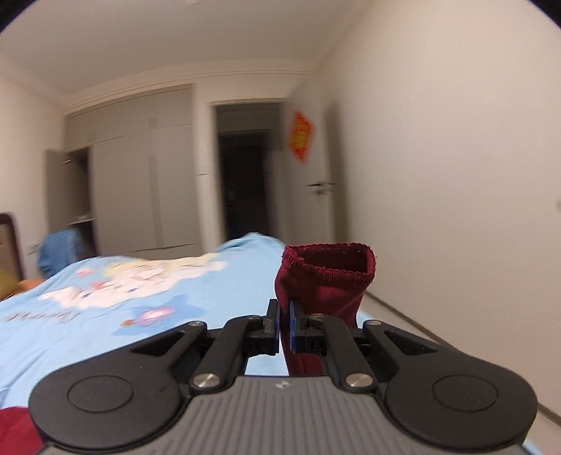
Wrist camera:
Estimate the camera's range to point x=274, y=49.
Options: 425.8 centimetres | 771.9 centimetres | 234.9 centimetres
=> 234.9 centimetres
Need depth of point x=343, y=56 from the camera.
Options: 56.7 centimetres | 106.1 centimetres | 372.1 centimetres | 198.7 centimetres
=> 198.7 centimetres
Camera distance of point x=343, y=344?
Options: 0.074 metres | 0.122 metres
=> 0.074 metres
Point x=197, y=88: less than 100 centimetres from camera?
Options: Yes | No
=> No
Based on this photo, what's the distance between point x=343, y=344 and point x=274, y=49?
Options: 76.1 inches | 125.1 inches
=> 125.1 inches
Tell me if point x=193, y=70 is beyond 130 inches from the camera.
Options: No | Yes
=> No
